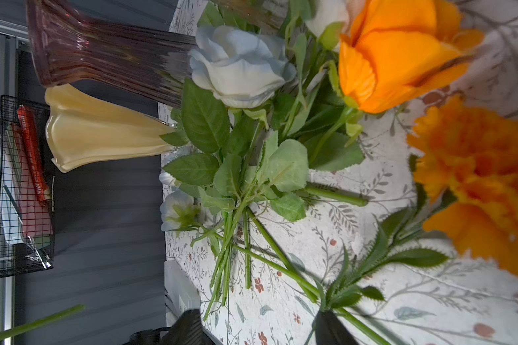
If the marigold seen at column 515, row 175 slid steadily leftward across the picture while the purple vase seen at column 135, row 58 stayed put, would their side-to-side gap shrink at first? yes
To protect a centred gripper from the marigold seen at column 515, row 175, on which side should a bumper pad go, right or left? right
Starting a slow downward pan at the top of the picture, which would a viewer see before the other: the purple vase seen at column 135, row 58 or the yellow ruffled vase seen at column 96, row 130? the purple vase
Suppose a person claims the marigold seen at column 515, row 175 is closer to the lens than the purple vase seen at column 135, row 58. Is that person wrong or right? right
Compared with the purple vase seen at column 135, row 58, does the yellow ruffled vase seen at column 96, row 130 have more room between it and the photo's bottom edge? no
With only the camera's flash lighting them and equally reflective surfaces, which should I tell someone will look brighter, the marigold seen at column 515, row 175 or the purple vase seen at column 135, row 58? the marigold
